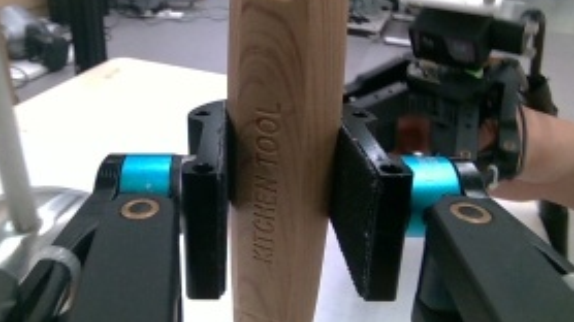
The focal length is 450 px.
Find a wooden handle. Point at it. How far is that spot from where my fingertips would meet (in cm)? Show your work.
Where the fingertips would meet: pixel (271, 147), depth ≈ 11.4 cm
Wooden handle: pixel (290, 7), depth ≈ 8.4 cm
Ahead = object depth - fingertip depth = 8.4 - 11.4 = -3.0 cm
Right of the fingertips ≈ 0.1 cm
Down from the fingertips ≈ -2.8 cm
Straight-line distance = √(ahead² + right² + down²) = √((-3.0)² + 0.1² + (-2.8)²) = 4.1 cm
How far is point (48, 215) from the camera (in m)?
0.34
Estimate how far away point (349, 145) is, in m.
0.09
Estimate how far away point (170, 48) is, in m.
2.75
